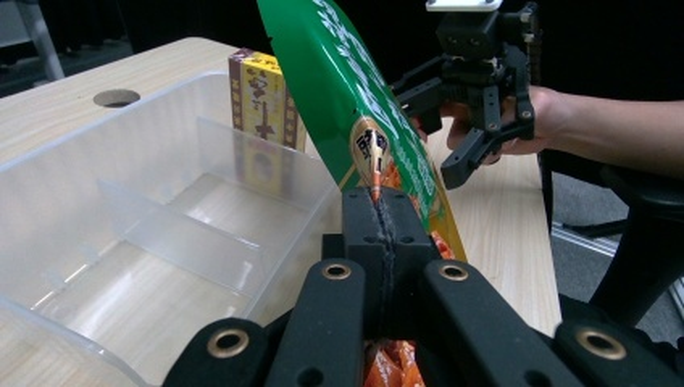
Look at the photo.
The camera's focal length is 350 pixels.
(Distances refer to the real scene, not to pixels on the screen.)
Say how far the spot at <283, 195> is from the spot at <570, 233>.

59.2 inches

Say how far the spot at <121, 104> is from the spot at <212, 99>.

8.0 inches

Say how far the spot at <252, 152> is from the spot at <91, 202>.

4.8 inches

the spot at <91, 202> vs the spot at <252, 152>, which is further away

the spot at <252, 152>

